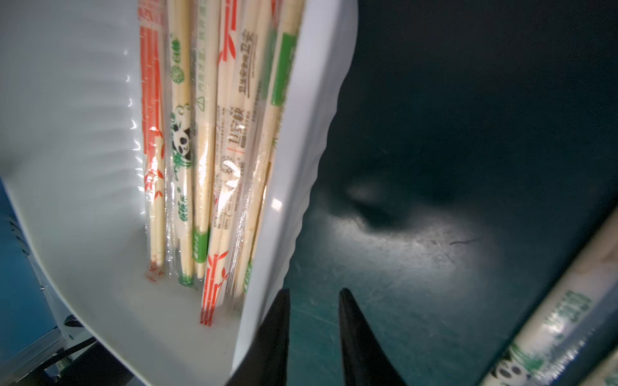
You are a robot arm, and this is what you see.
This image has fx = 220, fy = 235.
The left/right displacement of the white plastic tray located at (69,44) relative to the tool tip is 13.3cm to the left.
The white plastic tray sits 11.9cm from the camera.
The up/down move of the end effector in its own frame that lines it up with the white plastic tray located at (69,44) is 9.9cm up.
